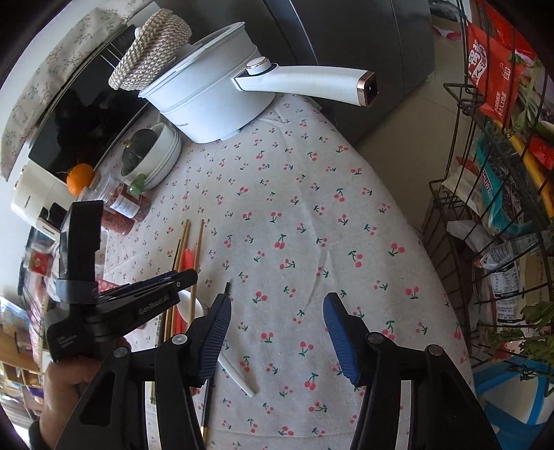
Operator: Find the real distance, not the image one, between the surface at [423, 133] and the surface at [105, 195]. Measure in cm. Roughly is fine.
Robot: 90 cm.
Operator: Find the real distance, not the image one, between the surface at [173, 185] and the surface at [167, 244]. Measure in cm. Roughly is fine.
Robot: 13 cm.
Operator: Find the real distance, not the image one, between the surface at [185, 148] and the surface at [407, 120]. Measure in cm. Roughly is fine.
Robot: 73 cm.
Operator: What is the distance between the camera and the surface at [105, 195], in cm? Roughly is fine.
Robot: 30 cm.
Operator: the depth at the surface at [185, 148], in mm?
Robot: 418 mm.
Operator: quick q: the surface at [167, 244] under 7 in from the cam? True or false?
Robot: False.
